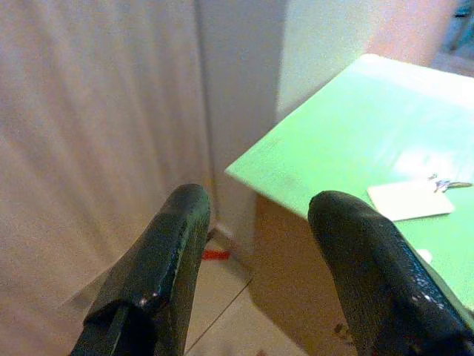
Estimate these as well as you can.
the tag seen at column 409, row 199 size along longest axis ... 8.8 cm
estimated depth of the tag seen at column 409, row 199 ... 35.3 cm
